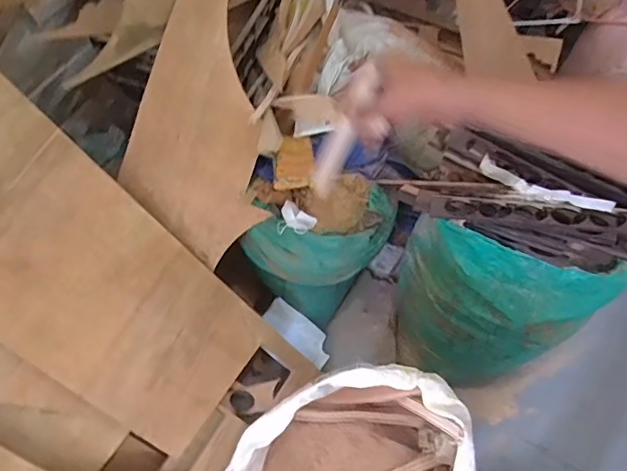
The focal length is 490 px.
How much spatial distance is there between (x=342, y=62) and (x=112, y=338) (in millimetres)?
847

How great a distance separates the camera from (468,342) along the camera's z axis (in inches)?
44.52

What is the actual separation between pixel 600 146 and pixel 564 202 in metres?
0.476

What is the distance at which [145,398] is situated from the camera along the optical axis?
1.070 meters

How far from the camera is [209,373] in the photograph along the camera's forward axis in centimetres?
115.1

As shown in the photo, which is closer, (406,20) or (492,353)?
(492,353)

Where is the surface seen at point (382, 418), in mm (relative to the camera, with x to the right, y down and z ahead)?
(123, 326, 871)

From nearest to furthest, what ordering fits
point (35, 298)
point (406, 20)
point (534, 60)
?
1. point (35, 298)
2. point (534, 60)
3. point (406, 20)

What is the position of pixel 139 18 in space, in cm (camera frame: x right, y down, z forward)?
(-39.1, -48.7, 109.3)

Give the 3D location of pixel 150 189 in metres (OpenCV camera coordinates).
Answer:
(-0.375, -0.107, 1.122)

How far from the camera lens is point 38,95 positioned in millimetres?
1383

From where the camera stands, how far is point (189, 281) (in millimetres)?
1138

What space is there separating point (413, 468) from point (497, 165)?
551 millimetres

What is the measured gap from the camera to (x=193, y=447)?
1.216 metres

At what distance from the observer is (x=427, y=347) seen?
122.9cm

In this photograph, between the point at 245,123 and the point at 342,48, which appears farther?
the point at 342,48

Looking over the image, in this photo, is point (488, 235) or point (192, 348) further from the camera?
point (192, 348)

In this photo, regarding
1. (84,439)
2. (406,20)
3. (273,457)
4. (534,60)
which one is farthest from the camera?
(406,20)

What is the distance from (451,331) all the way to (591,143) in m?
0.776

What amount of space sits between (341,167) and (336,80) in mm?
241

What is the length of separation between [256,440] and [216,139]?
0.660 metres

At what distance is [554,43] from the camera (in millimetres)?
1416

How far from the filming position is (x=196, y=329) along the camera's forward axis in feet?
3.753
